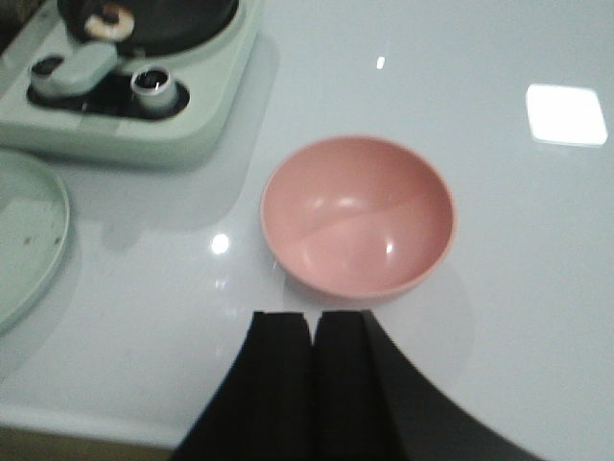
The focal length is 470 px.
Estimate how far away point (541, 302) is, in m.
0.347
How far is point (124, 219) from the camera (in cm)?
39.3
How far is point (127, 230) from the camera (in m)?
0.388
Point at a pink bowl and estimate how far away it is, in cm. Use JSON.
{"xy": [359, 216], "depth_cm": 38.2}
